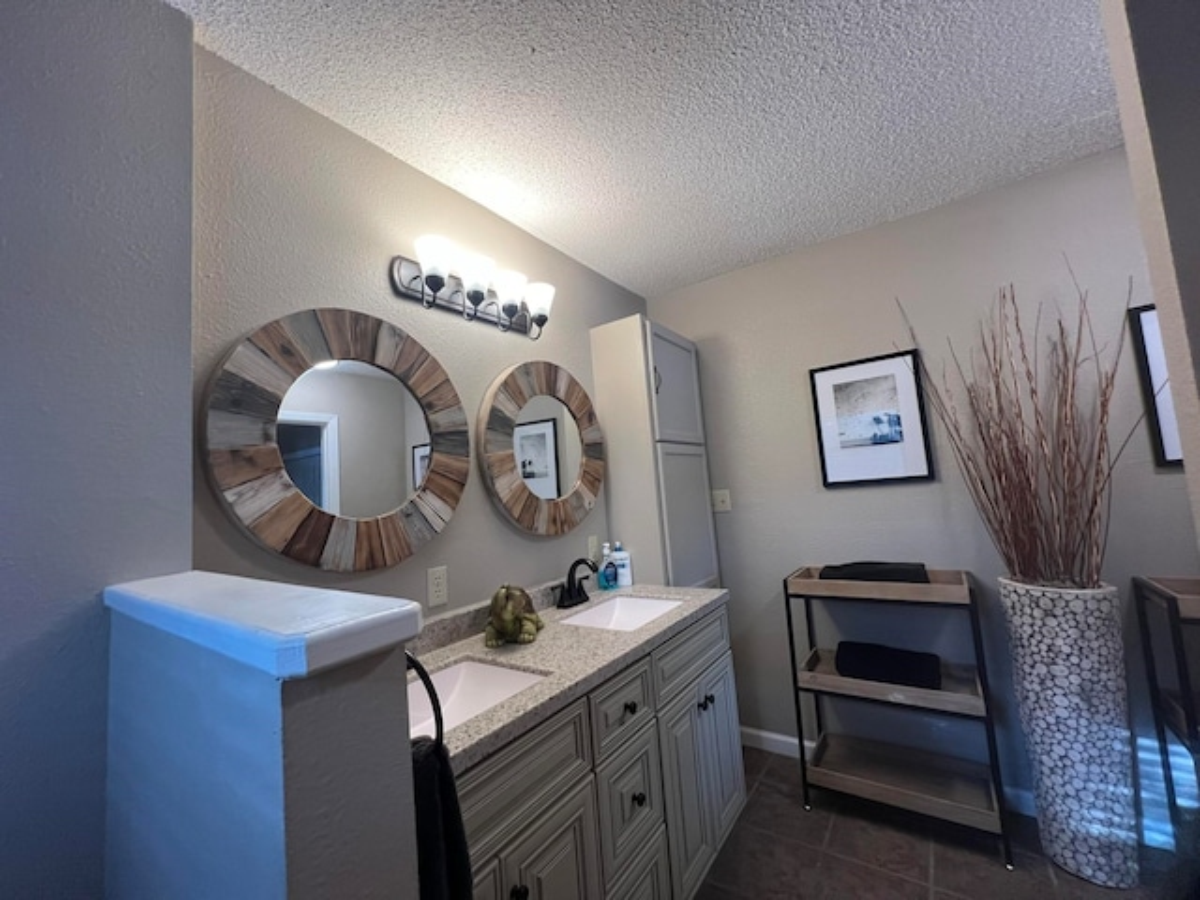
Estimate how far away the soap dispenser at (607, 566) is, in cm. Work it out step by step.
Opposite edges: (607, 541), (607, 590)
Physical size: about 21.2 cm
Size in the image = 590 - 541 = 49 px
Focal length: about 460 px
Distance from the camera = focal length * physical size / size in the image = 460 * 21.2 / 49 = 199.0 cm
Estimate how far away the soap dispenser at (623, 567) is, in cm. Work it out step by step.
Opposite edges: (619, 541), (624, 587)
Physical size: about 20.0 cm
Size in the image = sqrt((624 - 619)^2 + (587 - 541)^2) = 46 px
Distance from the camera = focal length * physical size / size in the image = 460 * 20.0 / 46 = 200.0 cm
